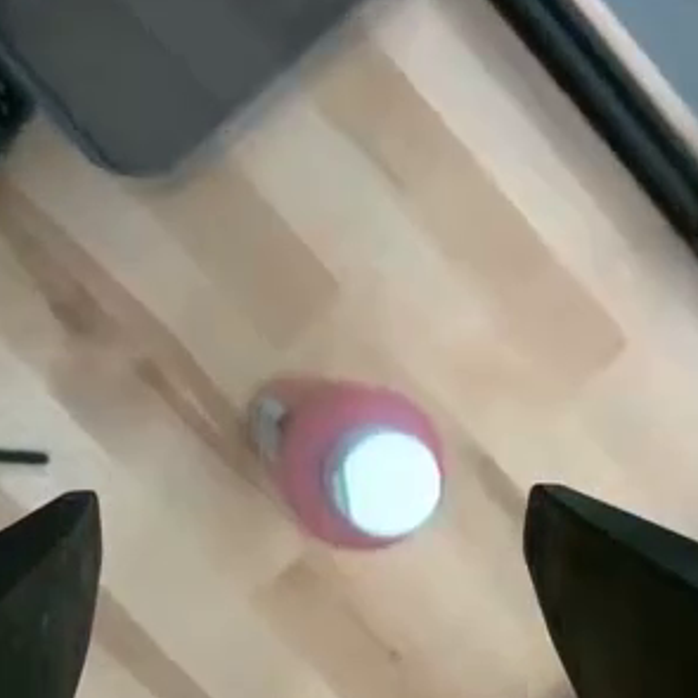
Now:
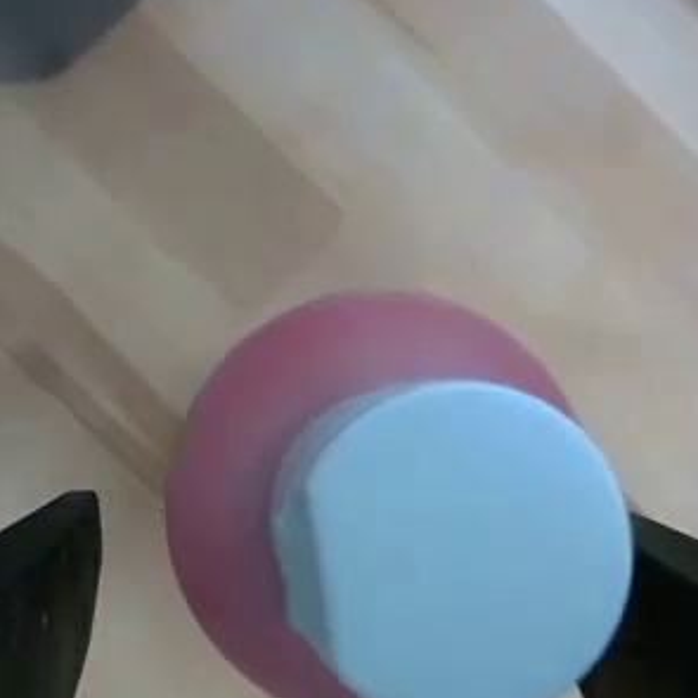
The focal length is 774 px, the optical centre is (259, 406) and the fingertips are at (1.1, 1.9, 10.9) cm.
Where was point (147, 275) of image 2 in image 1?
[222, 323]
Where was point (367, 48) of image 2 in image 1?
[366, 186]
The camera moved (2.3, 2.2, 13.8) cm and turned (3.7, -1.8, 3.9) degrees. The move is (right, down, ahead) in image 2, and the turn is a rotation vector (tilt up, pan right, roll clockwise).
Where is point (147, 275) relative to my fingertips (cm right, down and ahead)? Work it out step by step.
Same point in image 1: (222, 323)
Lens distortion: small
Corrected for the turn = (222, 323) rotated by (-3.7, 1.8, -3.9) degrees = (243, 375)
Parallax in y = 375 - 275 = 100 px
Pixels from centre = 375 - 406 = -31 px
Depth = (focal length * move down - pixels from centre * move ahead) / parallax = (774 * 2.2 - (-31) * 13.8) / 100 = (1702.8 - (-427.8)) / 100 = 2130.6 / 100 = 21.3 cm
Right of the camera = (x - centre x) * depth / focal length = (147 - 259) * 21.3 / 774 = -3.1 cm
Down from the camera = (y - centre y) * depth / focal length = (275 - 406) * 21.3 / 774 = -3.6 cm
From the fingertips = (right, down, depth) - fingertips = (-3.1, -3.6, 21.3) - (1.1, 1.9, 10.9) = (-4.2, -5.5, 10.4) cm
Between the fingers? no
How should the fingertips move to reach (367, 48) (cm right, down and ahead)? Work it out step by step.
Same point in image 1: (366, 186)
Lens distortion: small
Corrected for the turn = (366, 186) rotated by (-3.7, 1.8, -3.9) degrees = (376, 231)
Parallax in y = 231 - 48 = 183 px
Pixels from centre = 231 - 406 = -175 px
Depth = (focal length * move down - pixels from centre * move ahead) / parallax = (774 * 2.2 - (-175) * 13.8) / 183 = (1702.8 - (-2415)) / 183 = 4117.8 / 183 = 22.5 cm
Right of the camera = (x - centre x) * depth / focal length = (367 - 259) * 22.5 / 774 = 3.1 cm
Down from the camera = (y - centre y) * depth / focal length = (48 - 406) * 22.5 / 774 = -10.4 cm
From the fingertips = (right, down, depth) - fingertips = (3.1, -10.4, 22.5) - (1.1, 1.9, 10.9) = (2.0, -12.3, 11.6) cm
Between the fingers? no
